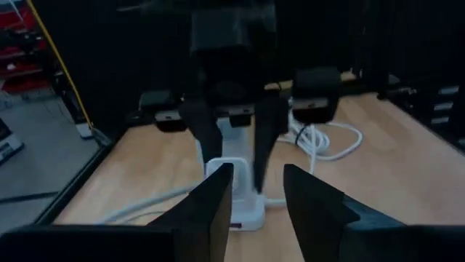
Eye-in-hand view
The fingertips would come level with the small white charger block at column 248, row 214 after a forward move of 18 centimetres.
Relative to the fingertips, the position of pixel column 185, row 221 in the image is lower.
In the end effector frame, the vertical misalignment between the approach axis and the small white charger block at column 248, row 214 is 17 centimetres down.
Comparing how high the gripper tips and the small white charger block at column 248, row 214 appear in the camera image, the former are higher.
